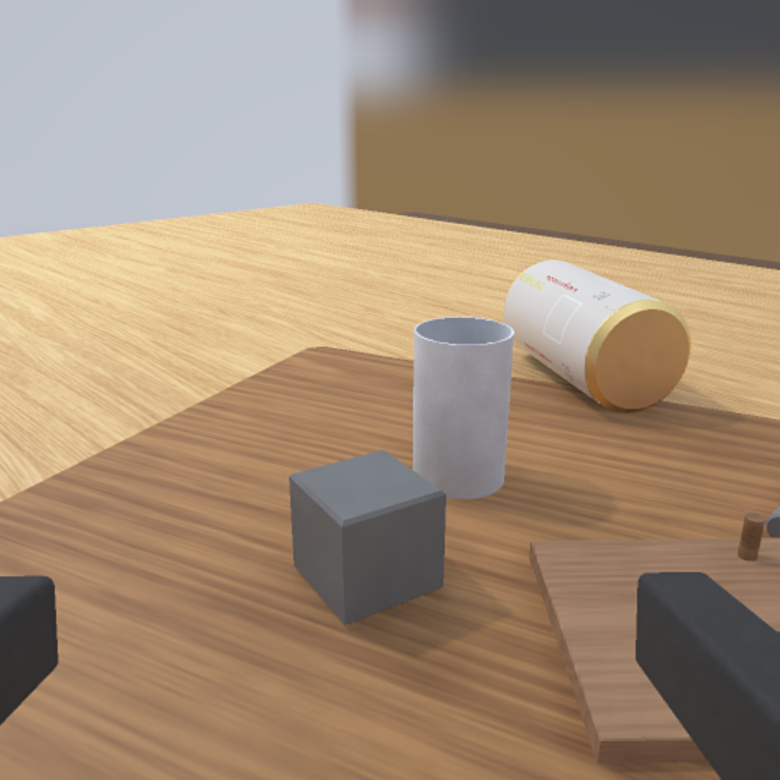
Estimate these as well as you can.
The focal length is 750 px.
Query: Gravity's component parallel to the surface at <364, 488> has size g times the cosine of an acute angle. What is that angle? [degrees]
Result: roughly 90°
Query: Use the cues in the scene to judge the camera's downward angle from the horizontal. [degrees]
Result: roughly 21°
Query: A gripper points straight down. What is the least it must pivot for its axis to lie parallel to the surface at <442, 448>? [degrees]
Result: roughly 0°
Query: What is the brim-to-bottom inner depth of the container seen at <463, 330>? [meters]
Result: roughly 0.063m
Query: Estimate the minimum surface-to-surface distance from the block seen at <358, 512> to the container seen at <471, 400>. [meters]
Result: roughly 0.041m
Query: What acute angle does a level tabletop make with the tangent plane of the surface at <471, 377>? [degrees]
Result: roughly 90°
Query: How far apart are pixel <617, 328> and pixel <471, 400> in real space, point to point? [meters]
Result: roughly 0.126m
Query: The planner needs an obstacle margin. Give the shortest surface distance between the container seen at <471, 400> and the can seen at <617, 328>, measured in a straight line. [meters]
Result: roughly 0.080m
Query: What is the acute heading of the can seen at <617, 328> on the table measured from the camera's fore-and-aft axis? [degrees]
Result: roughly 15°
